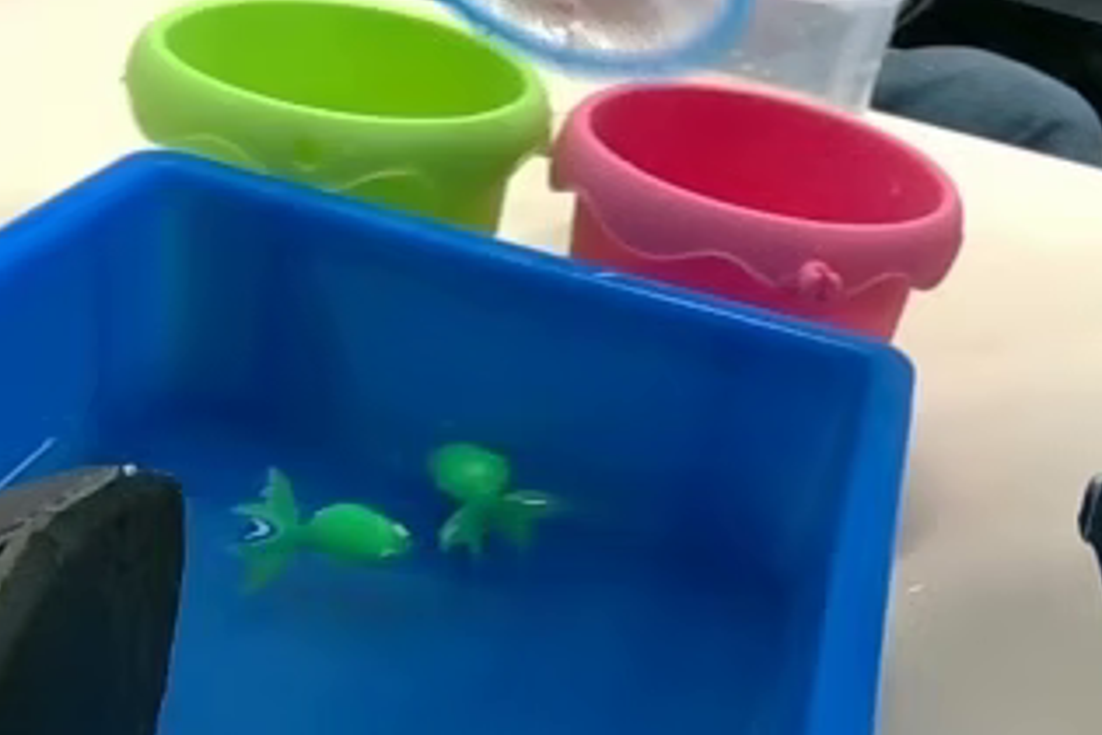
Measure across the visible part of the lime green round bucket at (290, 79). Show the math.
Actual size: about 12.0 cm
Endpoints: (139, 38), (540, 148)
Size in the image = sqrt((540 - 139)^2 + (148 - 38)^2) = 416 px
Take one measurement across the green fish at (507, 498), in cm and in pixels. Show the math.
Actual size: about 2.6 cm
Endpoints: (453, 498), (554, 498)
Size in the image = 554 - 453 = 101 px
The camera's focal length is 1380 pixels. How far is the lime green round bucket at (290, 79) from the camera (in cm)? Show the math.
Depth = focal length * actual size / size in the image = 1380 * 12.0 / 416 = 39.8 cm
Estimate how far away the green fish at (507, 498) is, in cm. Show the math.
Depth = focal length * actual size / size in the image = 1380 * 2.6 / 101 = 35.5 cm
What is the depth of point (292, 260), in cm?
35.9
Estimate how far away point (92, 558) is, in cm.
8.1
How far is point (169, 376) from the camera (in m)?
0.36
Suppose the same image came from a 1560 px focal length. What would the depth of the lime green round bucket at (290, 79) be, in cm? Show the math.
Depth = focal length * actual size / size in the image = 1560 * 12.0 / 416 = 45.0 cm
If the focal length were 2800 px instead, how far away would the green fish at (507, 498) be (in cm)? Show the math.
Depth = focal length * actual size / size in the image = 2800 * 2.6 / 101 = 72.1 cm
